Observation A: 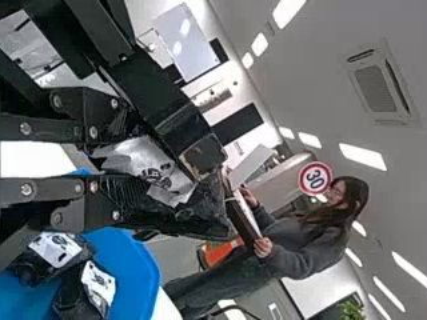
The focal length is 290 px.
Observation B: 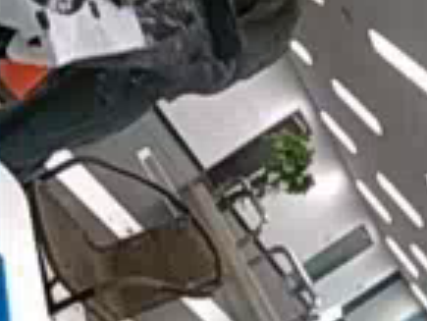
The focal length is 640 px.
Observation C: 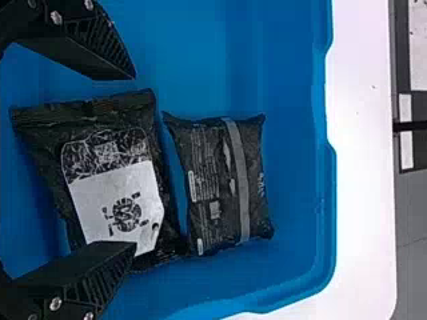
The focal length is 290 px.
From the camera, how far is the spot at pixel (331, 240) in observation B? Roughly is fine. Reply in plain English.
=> The camera is 8.5 meters from the spot at pixel (331, 240) in observation B.
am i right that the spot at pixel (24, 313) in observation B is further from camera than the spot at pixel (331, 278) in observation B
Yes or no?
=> no
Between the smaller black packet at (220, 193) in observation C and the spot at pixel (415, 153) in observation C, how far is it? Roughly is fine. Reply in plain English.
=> Roughly 1.7 meters in a straight line.
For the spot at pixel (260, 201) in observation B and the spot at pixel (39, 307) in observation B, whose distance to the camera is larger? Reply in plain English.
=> The spot at pixel (260, 201) in observation B lies farther out.
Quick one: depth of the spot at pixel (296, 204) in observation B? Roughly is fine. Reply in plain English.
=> About 8.5 meters.
